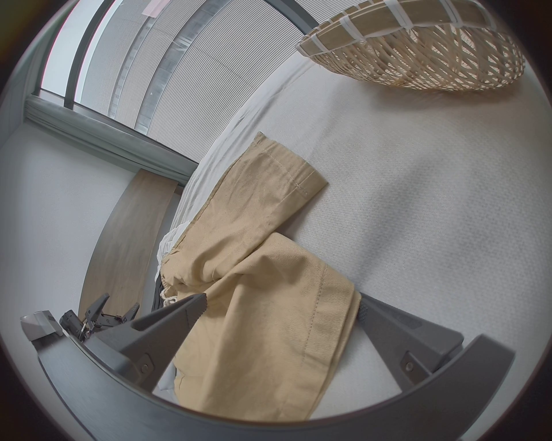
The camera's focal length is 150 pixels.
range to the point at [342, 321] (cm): 7
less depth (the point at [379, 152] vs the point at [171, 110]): point at [379, 152]
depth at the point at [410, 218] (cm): 6
